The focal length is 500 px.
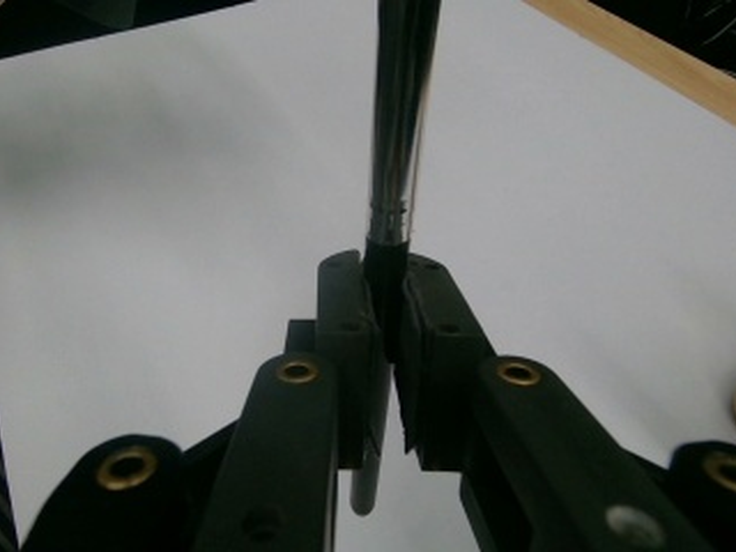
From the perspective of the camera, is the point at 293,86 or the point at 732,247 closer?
the point at 732,247

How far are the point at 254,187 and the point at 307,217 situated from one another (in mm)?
43

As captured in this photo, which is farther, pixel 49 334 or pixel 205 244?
pixel 205 244

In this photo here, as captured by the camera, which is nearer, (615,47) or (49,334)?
(49,334)

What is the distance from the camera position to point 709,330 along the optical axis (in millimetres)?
268

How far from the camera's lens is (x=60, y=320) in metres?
0.250

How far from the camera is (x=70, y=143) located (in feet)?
1.088

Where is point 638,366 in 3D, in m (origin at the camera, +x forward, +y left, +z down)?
(0.252, -0.131, 0.044)

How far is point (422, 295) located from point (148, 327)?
204 mm

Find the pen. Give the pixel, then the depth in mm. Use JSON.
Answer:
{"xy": [403, 104], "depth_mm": 75}

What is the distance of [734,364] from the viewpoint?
0.256 m

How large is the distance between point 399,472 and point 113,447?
0.173m

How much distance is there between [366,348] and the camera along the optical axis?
0.079 m

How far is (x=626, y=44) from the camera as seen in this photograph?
482 mm

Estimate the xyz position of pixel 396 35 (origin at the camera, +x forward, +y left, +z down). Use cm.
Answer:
(6.9, -0.4, -3.3)

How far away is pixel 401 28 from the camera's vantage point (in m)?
0.069

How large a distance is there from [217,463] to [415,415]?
0.032 metres

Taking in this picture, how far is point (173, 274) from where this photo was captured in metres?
0.272
